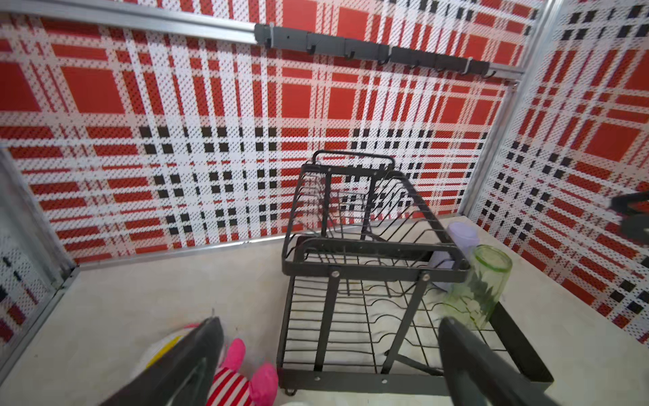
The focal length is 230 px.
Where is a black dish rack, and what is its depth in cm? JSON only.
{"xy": [366, 306], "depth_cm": 47.0}
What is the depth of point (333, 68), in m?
0.517
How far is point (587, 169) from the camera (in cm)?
58.1
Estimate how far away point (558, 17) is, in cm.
60.5
